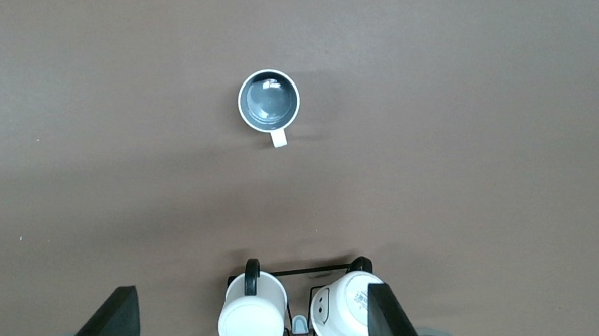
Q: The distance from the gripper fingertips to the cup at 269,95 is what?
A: 42.8 cm
